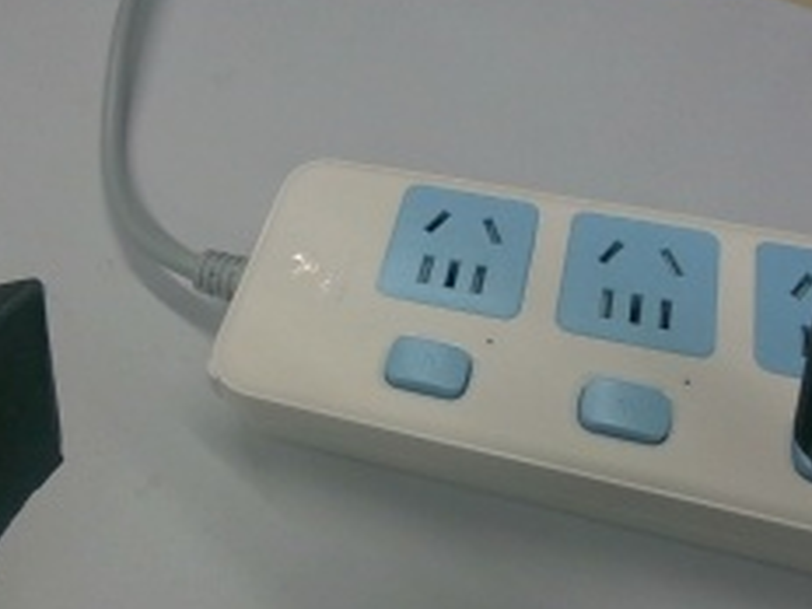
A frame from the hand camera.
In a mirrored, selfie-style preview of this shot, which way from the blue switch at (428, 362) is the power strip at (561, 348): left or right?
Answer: Left.
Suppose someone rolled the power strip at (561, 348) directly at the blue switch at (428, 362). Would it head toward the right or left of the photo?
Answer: Left.
